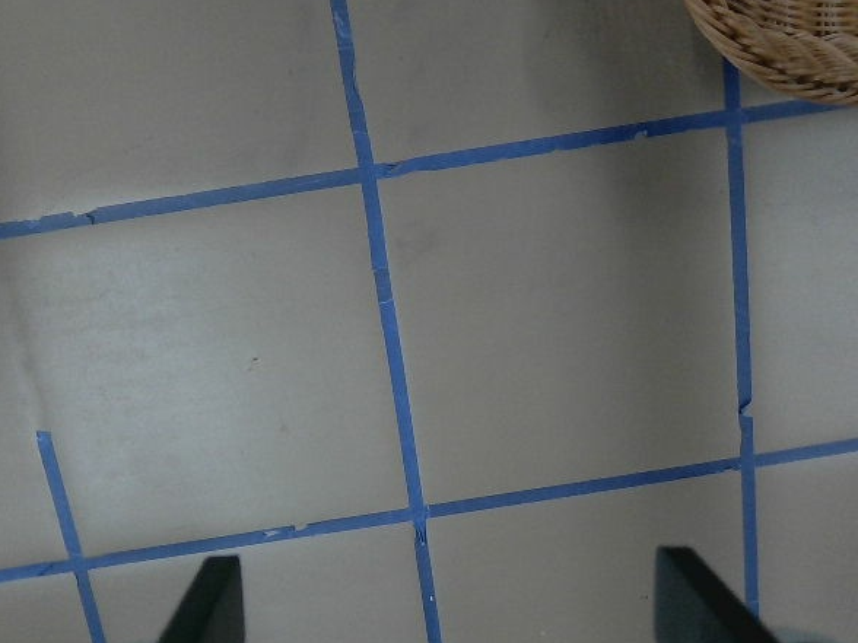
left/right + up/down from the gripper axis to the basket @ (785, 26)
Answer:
0.224 meters to the right, 0.208 meters up
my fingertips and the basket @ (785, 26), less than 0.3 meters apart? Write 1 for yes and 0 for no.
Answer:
0
